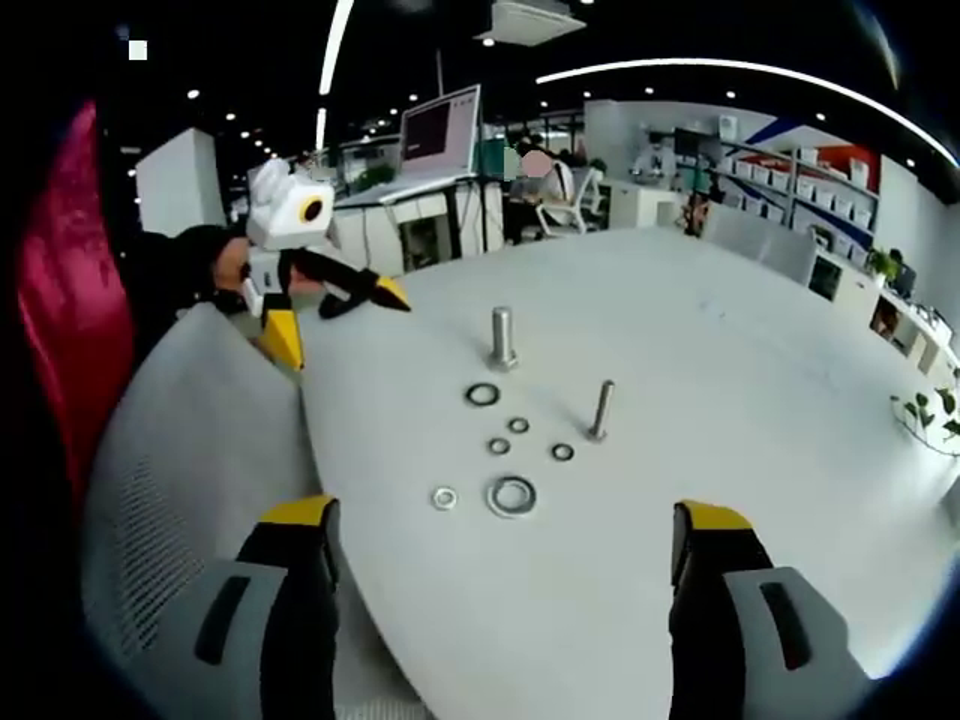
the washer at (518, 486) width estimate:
4 cm.
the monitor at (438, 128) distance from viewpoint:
67 cm.
